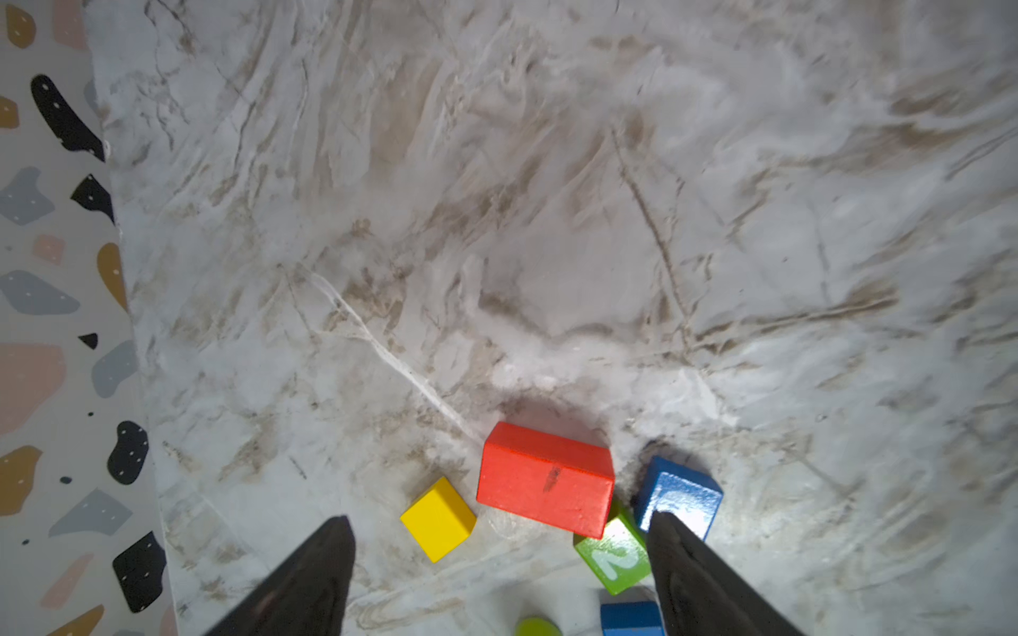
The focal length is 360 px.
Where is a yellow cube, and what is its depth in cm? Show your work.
Pixel: (438, 520)
Edges: (415, 539), (464, 501)
Size in pixels = √((464 - 415)² + (539 - 501)²) = 62 px
Physical size ≈ 3.3 cm
Distance from the camera = focal length · physical size / size in pixels = 360 · 3.3 / 62 = 19.2 cm
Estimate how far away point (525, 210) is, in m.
0.183
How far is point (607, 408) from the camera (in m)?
0.184
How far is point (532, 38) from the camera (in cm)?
17.4
